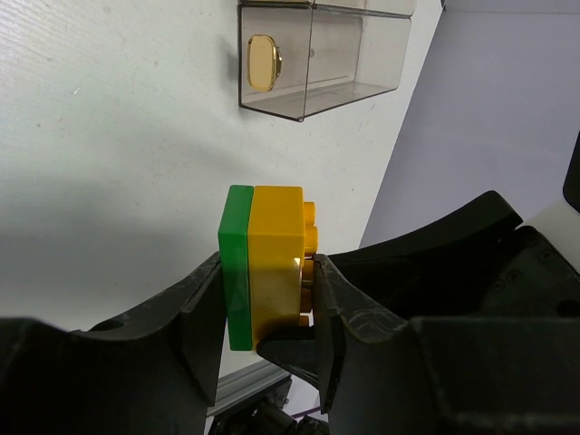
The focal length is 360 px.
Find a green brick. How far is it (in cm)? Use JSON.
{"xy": [239, 263], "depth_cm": 12.3}
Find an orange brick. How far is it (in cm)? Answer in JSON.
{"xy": [276, 254], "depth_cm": 12.1}
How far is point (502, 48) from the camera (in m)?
0.664
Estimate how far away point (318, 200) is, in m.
0.493
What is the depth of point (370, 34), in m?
0.433
